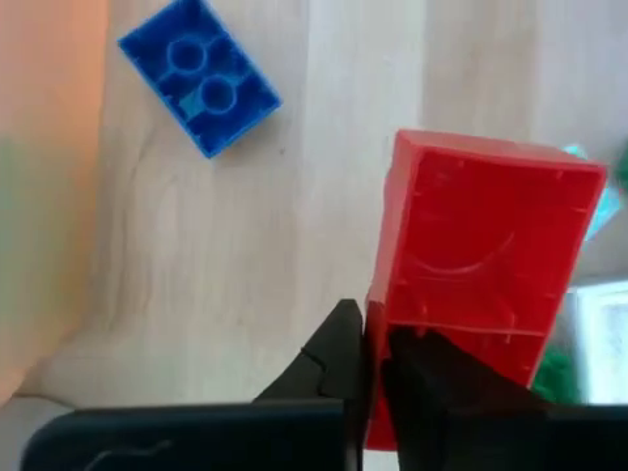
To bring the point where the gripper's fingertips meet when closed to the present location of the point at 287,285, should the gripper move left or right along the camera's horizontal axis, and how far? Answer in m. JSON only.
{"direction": "left", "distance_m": 0.024}

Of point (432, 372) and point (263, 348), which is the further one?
point (263, 348)

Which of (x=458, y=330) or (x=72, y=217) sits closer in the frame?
(x=458, y=330)

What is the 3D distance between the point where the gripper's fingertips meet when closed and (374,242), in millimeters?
63

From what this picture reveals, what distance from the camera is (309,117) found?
0.165 m

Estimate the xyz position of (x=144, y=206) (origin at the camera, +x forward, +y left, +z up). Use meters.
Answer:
(0.163, 0.064, 0.011)

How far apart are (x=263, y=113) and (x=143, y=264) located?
7.4cm

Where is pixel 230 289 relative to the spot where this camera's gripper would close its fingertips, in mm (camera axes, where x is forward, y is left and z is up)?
(57, 46, -1)

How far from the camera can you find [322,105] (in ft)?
0.543

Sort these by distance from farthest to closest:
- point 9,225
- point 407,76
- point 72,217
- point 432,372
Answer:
point 407,76
point 72,217
point 9,225
point 432,372

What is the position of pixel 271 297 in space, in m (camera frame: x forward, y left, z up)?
(0.167, 0.017, -0.024)

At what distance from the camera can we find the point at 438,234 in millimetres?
84

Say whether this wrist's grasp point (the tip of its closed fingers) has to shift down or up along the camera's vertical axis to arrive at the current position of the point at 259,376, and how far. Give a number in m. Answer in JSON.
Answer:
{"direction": "down", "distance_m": 0.035}

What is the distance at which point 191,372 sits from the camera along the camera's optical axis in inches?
6.54

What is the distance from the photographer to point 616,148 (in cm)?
17.2

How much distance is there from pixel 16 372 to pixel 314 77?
5.37 inches

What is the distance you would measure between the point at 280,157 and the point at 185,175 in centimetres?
3.7

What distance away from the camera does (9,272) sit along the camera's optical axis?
11.0 cm

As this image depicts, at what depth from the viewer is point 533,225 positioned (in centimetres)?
8.1

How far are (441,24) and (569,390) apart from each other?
0.150m

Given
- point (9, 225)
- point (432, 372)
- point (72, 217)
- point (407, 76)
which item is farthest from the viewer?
point (407, 76)

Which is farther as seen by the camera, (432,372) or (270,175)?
(270,175)

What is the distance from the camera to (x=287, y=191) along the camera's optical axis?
0.166 m

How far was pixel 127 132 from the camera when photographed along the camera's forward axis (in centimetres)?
16.2

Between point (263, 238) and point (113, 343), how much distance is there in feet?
0.230

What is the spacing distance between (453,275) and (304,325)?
0.090m

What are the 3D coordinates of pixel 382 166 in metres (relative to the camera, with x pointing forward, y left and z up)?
(0.168, -0.027, 0.027)
